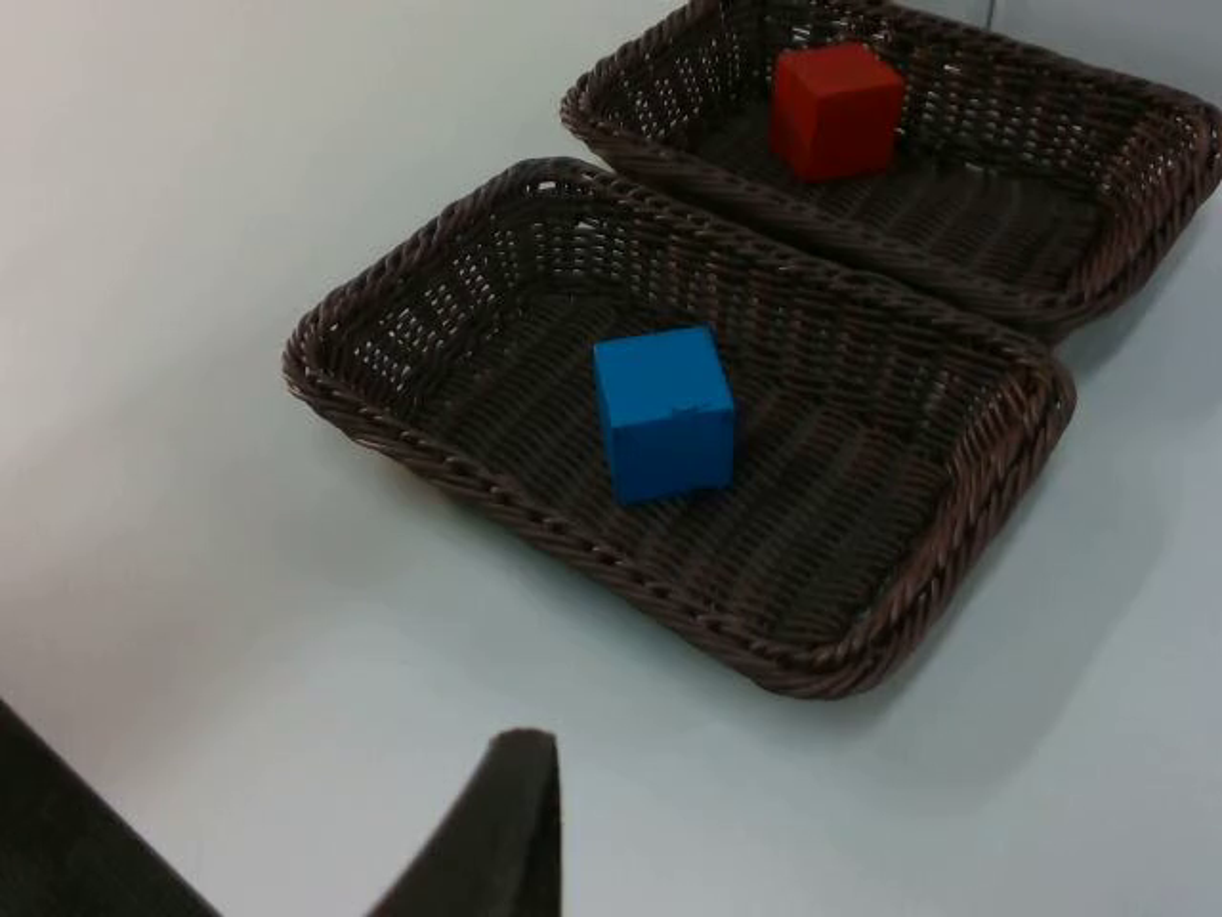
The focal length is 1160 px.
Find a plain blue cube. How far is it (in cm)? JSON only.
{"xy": [663, 392], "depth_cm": 46.3}
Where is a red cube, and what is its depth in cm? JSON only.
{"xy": [837, 100], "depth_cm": 58.4}
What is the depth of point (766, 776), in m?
0.418
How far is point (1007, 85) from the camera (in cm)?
60.5
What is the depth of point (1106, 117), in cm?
58.3
